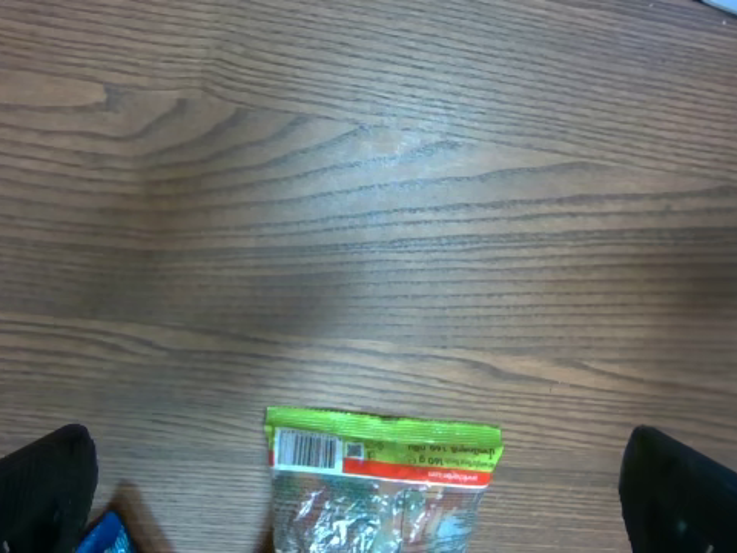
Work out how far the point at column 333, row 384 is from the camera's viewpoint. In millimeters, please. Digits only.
289

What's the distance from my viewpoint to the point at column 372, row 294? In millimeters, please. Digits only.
284

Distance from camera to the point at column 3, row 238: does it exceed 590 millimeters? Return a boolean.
false

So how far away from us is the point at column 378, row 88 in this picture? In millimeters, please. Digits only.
265

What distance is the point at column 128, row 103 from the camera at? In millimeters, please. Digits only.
247

